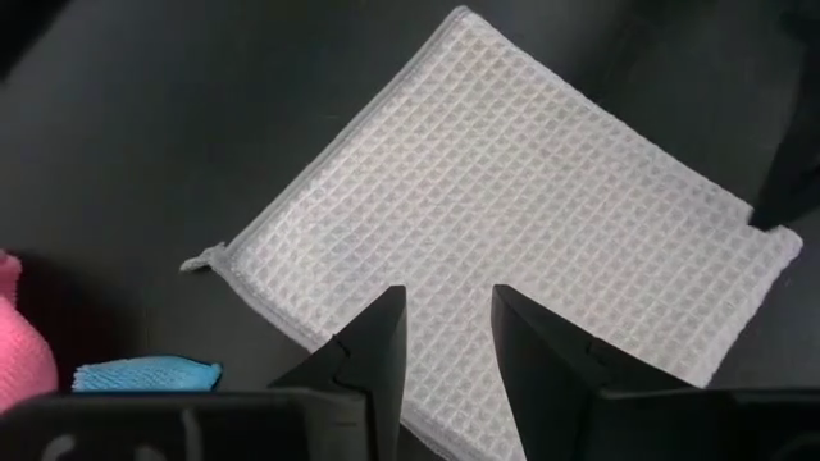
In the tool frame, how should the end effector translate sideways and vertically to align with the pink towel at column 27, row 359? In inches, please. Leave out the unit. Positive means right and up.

-6.0, -1.5

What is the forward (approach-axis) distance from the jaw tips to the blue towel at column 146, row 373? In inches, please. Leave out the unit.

1.8

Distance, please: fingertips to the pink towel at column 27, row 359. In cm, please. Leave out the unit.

15.9

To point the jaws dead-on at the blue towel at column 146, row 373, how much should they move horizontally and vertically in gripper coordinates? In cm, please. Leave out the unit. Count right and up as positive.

-12.2, -5.8

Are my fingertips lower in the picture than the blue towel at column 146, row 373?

no

